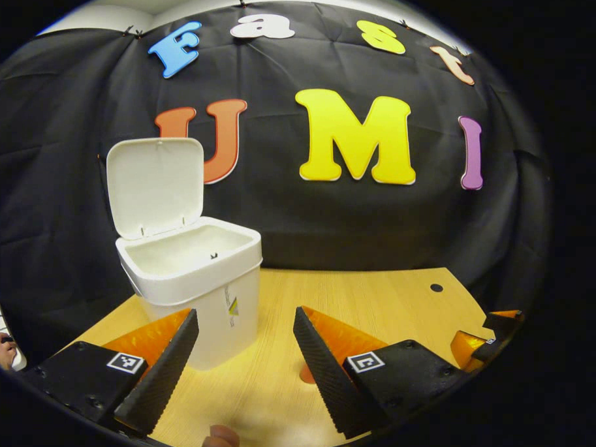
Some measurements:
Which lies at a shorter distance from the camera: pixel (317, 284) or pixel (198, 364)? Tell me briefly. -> Pixel (198, 364).
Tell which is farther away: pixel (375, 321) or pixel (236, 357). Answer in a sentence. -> The farther one is pixel (375, 321).
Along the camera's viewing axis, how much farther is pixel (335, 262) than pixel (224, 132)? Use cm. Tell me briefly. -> Roughly 15.7 cm farther from the camera.
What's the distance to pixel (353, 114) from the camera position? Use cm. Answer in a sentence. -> Its depth is about 47.9 cm.
